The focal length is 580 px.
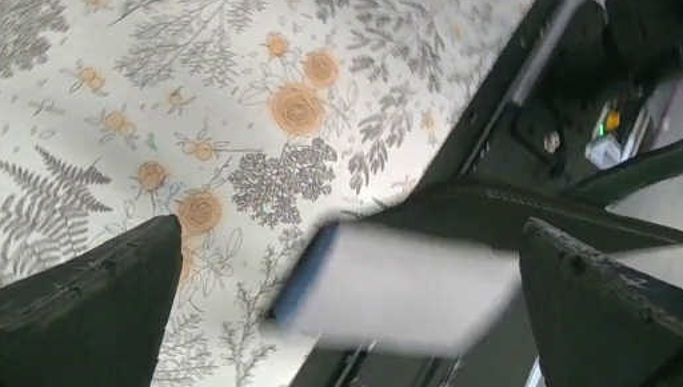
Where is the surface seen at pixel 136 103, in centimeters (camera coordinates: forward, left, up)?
(38.8, 13.9, 6.1)

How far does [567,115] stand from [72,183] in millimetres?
410

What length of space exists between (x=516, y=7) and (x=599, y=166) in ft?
0.558

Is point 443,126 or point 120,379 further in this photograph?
point 443,126

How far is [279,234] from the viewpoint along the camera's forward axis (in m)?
0.401

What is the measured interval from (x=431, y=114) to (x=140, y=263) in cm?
37.7

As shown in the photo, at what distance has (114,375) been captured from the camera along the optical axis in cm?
11.2

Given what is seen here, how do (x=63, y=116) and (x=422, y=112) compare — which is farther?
(x=422, y=112)

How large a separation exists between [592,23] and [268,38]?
33.9 cm

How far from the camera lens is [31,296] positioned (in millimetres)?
92

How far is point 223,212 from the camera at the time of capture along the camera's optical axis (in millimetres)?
391

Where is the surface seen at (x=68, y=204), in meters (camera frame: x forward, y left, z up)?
(0.358, 0.169, -0.007)

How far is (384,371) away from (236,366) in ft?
0.335

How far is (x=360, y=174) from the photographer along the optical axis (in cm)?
43.5

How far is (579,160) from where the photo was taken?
50.9 cm

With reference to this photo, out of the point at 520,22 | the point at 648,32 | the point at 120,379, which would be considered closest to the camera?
the point at 120,379

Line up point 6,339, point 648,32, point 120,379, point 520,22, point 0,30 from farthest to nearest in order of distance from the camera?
point 520,22, point 648,32, point 0,30, point 120,379, point 6,339

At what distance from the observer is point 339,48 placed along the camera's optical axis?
458 millimetres

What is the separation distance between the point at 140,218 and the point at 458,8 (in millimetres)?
332

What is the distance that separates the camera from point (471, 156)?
48.0 cm

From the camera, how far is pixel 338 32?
1.512 feet

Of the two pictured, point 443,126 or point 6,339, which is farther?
point 443,126

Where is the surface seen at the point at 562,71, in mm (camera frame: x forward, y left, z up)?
(513, -202, 112)
